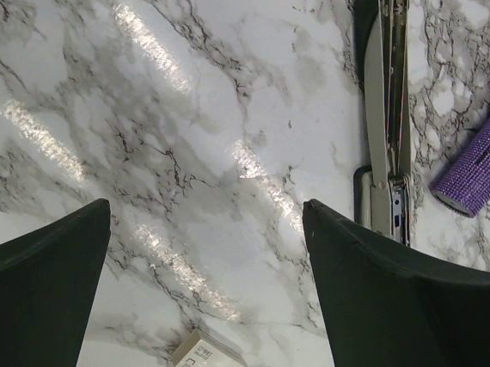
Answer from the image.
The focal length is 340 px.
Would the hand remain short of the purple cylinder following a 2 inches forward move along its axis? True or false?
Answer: true
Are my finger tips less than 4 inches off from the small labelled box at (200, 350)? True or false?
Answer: false
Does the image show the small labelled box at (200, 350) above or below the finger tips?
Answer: below
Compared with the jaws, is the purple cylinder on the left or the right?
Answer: right
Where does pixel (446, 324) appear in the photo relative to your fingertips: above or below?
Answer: below
